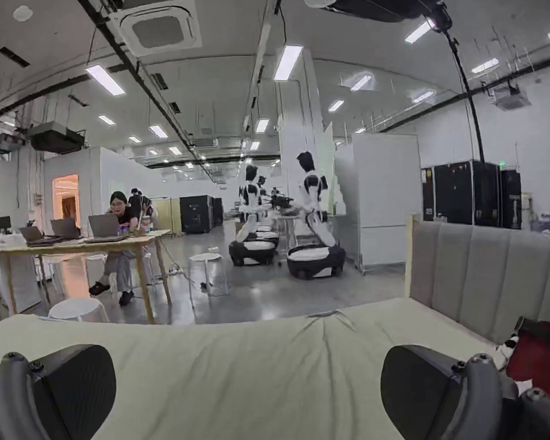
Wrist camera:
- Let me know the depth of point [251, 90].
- It's about 235.4 in away.
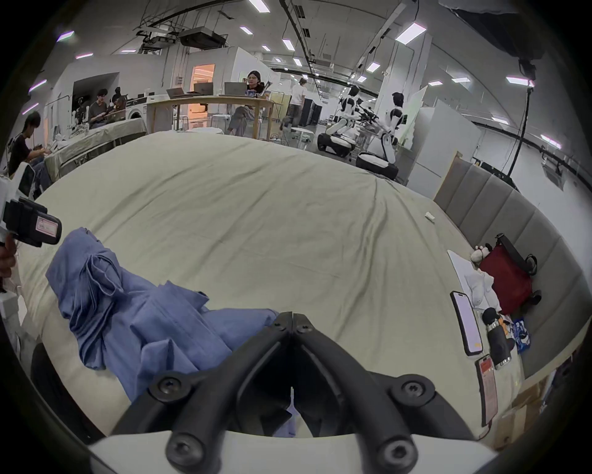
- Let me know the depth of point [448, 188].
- It's about 29.7 in away.
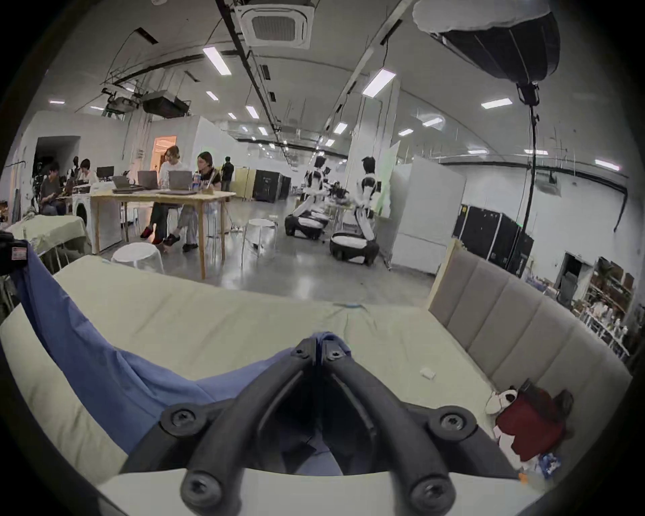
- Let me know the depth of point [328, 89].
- It's about 187.9 in away.
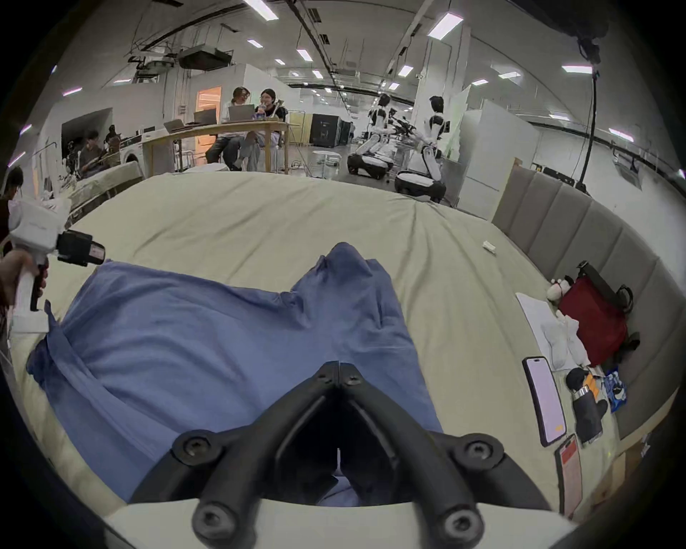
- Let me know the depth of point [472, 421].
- It's about 6.4 in away.
